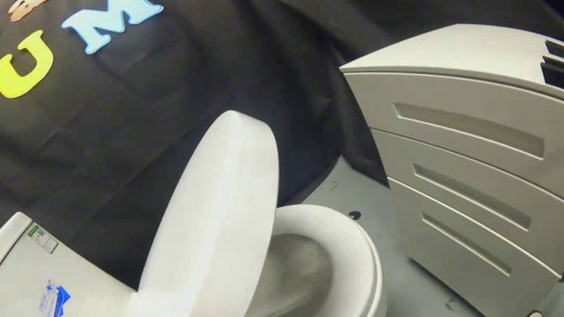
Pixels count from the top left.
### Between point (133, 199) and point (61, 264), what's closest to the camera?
point (61, 264)

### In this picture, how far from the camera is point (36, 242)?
29.5 cm

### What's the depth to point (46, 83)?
72.3 cm

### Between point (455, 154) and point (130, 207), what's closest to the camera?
point (455, 154)

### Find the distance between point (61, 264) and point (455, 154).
60.9 cm

